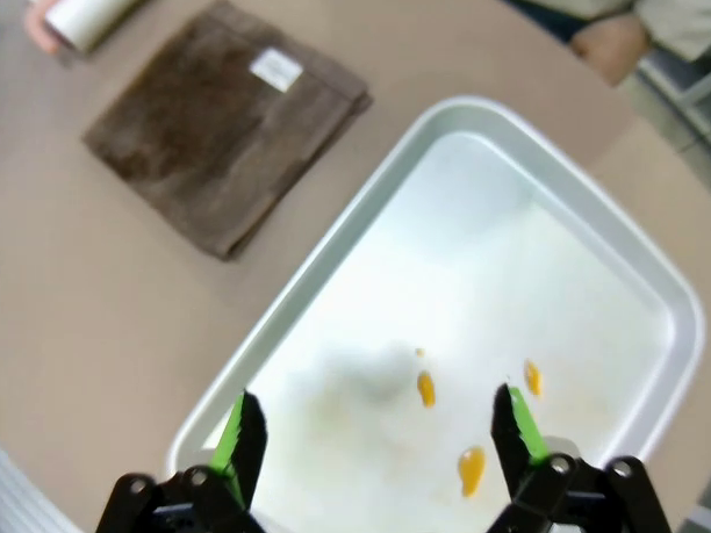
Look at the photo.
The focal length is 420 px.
Q: please estimate depth for pixel (208,220)
Options: 26.5 cm | 17.3 cm | 40.7 cm | 11.3 cm
A: 26.5 cm
Q: please estimate depth for pixel (548,375)
Options: 58.6 cm | 6.3 cm | 13.3 cm | 27.9 cm
A: 27.9 cm
Q: please estimate depth for pixel (561,73)
Options: 31.4 cm | 46.3 cm | 68.2 cm
A: 31.4 cm
Q: please estimate depth for pixel (461,400)
Options: 14.3 cm | 27.4 cm
A: 27.4 cm
Q: please estimate depth for pixel (275,504)
Options: 54.6 cm | 25.7 cm | 12.1 cm
A: 25.7 cm
Q: please estimate depth for pixel (182,519)
Options: 4.2 cm | 16.4 cm | 8.3 cm | 32.4 cm
A: 8.3 cm
Q: What depth would a depth sensor at the camera report for pixel (567,120)?
Options: 63.8 cm | 14.9 cm | 30.8 cm
A: 30.8 cm
